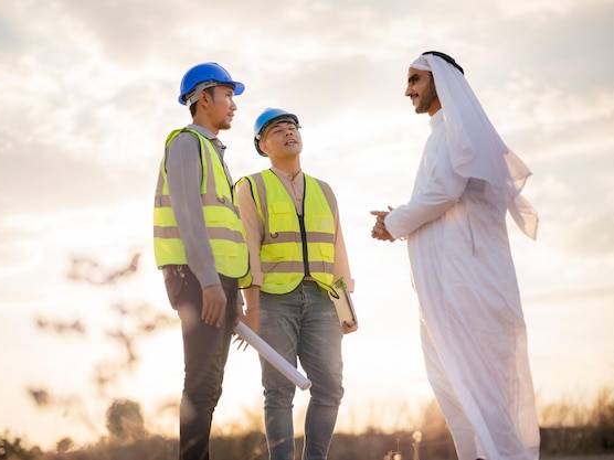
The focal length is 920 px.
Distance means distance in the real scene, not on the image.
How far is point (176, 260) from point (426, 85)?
207 centimetres

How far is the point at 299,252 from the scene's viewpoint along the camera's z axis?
6184 mm

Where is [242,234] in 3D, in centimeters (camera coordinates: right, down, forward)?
(-37, 3, 526)

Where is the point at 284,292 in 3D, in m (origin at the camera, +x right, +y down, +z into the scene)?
(-0.15, 0.42, 6.06)

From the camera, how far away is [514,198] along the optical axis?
574 cm

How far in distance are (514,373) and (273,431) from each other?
5.13 ft

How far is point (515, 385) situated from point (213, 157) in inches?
86.8

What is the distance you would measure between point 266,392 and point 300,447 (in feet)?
8.90

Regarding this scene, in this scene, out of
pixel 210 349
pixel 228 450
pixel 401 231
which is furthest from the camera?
pixel 228 450

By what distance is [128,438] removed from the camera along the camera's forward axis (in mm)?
7100

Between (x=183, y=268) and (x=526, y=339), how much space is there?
2124 millimetres

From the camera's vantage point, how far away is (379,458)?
354 inches

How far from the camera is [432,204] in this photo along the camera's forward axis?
18.2 feet

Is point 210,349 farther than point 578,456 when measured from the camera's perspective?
No

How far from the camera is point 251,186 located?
6351 millimetres

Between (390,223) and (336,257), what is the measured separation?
0.90m

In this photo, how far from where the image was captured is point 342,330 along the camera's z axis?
637cm

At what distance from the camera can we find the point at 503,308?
5.41 m

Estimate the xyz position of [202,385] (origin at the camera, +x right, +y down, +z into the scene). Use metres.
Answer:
(-0.54, 0.81, 4.76)

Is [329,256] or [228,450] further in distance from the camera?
[228,450]

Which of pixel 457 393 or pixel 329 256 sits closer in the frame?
pixel 457 393

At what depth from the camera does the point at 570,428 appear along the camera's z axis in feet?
31.8

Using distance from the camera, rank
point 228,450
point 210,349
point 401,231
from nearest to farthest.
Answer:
point 210,349, point 401,231, point 228,450
